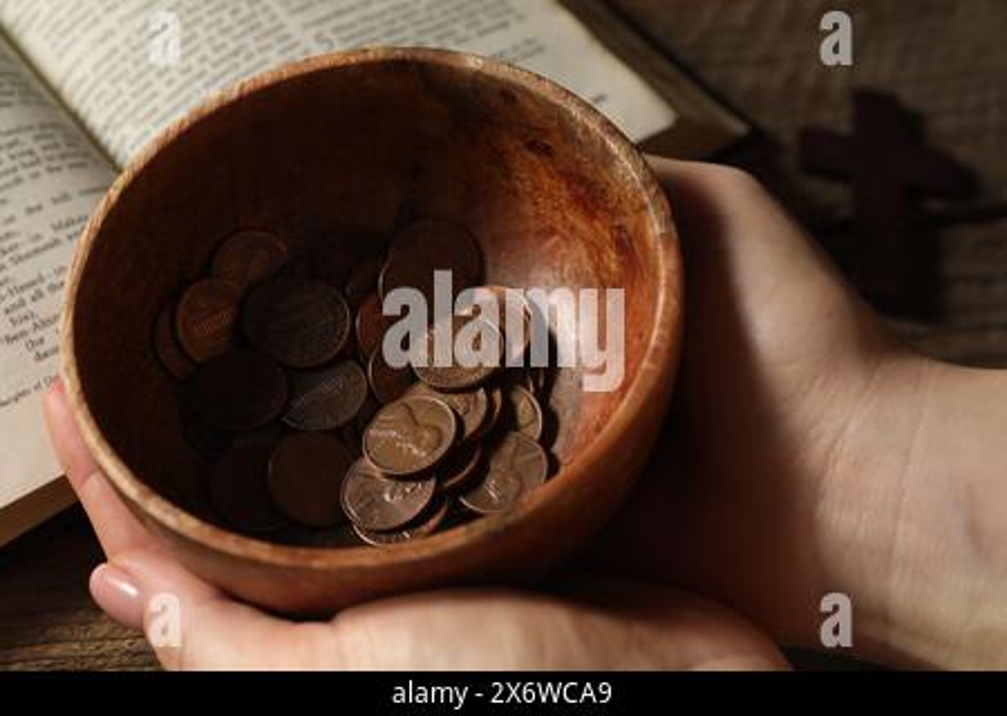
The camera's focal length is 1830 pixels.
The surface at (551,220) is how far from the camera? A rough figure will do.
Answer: 338 mm
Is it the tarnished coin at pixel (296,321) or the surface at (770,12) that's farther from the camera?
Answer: the surface at (770,12)
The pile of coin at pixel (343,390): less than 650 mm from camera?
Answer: yes
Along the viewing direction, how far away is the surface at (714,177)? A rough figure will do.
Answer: 327 mm
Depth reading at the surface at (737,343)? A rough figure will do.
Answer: 317 mm
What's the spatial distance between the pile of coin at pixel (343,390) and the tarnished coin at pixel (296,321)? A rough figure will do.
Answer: 16 mm
